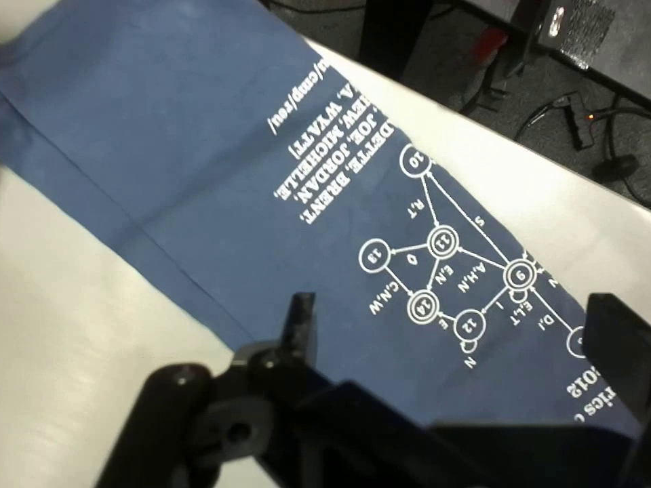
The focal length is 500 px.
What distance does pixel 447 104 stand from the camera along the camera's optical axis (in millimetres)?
1139

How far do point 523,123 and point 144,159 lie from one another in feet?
3.103

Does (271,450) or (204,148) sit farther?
(204,148)

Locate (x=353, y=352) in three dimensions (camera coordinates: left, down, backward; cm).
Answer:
(-2.4, 9.0, -41.3)

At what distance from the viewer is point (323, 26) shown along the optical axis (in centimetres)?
117.1

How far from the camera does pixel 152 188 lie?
1.382ft

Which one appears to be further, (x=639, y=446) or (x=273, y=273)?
(x=273, y=273)

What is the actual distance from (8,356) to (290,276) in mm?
242

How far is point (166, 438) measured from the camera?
91 mm

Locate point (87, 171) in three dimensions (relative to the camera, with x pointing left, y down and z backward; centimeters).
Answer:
(19.5, -5.9, -42.1)

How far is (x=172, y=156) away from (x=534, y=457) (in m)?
0.389

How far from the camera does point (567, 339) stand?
16.35 inches

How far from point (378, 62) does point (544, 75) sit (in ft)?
1.920

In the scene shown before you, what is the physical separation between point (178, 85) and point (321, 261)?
189 millimetres

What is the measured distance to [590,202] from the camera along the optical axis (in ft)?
1.367

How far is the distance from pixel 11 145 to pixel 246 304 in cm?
22.9

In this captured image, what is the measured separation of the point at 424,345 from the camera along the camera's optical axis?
41.2cm

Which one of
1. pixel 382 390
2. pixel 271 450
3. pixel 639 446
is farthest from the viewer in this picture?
pixel 382 390

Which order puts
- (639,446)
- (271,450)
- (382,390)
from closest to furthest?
1. (639,446)
2. (271,450)
3. (382,390)

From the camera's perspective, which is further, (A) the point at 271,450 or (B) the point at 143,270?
(B) the point at 143,270

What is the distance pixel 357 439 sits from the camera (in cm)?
8.4

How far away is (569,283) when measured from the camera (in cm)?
41.7

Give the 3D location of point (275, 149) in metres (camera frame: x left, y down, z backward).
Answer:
(0.041, -0.079, -0.418)
